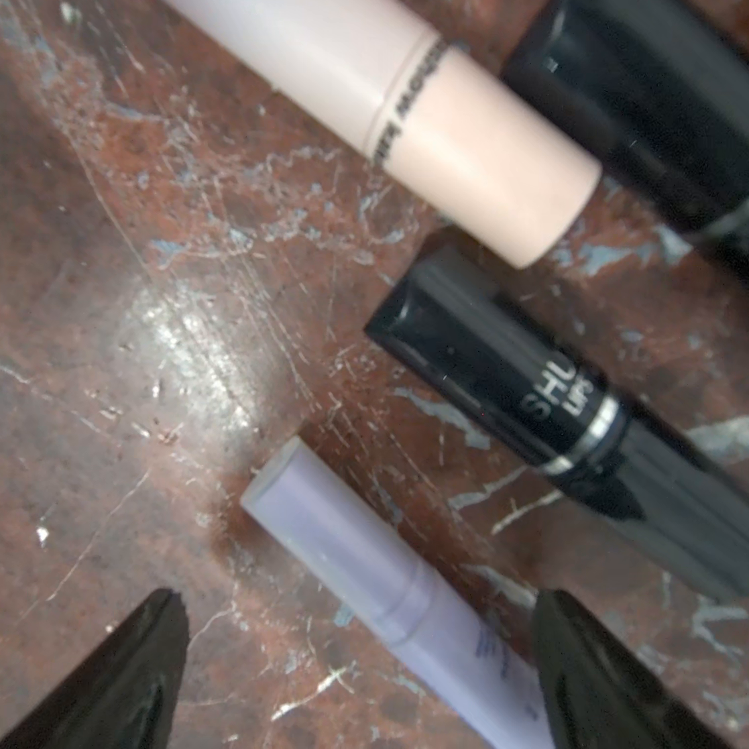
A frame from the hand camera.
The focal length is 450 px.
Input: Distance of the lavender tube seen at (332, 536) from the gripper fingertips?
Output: 0.017 m.
